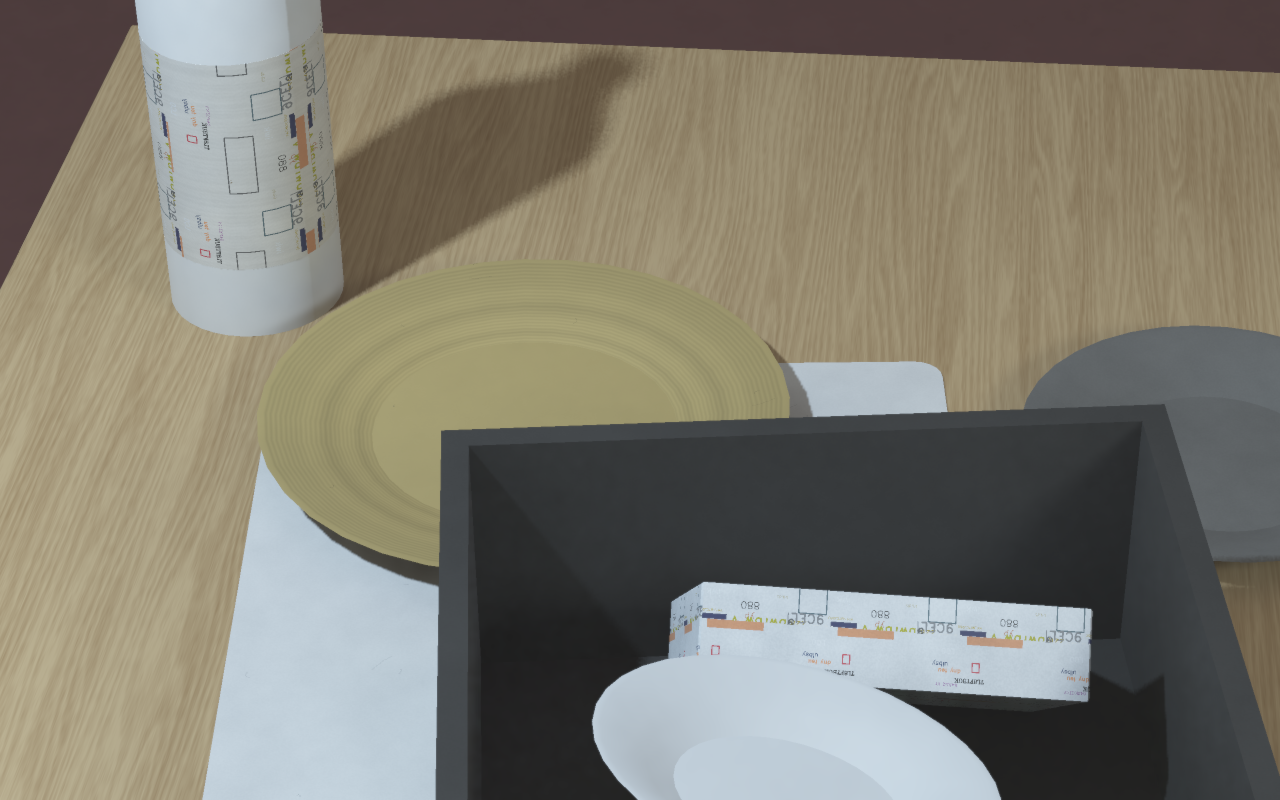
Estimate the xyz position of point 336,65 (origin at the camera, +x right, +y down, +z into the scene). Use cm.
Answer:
(-17.4, -19.1, 175.8)

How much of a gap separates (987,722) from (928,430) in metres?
0.129

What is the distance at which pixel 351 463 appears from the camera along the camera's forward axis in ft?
4.709

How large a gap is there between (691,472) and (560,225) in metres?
0.372

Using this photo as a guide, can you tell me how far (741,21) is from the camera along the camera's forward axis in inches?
141.99

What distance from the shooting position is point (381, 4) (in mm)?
3652

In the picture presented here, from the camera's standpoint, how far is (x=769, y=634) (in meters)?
1.195

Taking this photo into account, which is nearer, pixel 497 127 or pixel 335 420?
pixel 335 420

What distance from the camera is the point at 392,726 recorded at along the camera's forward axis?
1299 millimetres

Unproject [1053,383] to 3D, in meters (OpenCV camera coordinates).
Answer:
(0.197, -0.008, 1.466)

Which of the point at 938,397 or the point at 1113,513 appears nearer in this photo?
the point at 1113,513

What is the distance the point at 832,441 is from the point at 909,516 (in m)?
0.053

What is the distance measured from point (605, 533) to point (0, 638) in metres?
0.278

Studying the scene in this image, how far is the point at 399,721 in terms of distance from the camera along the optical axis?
1.301 meters

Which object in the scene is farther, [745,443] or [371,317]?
[371,317]

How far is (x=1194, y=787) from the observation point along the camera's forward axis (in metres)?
1.186

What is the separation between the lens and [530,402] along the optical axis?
1.480 metres

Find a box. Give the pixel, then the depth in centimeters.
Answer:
(899,642), 120.0 centimeters
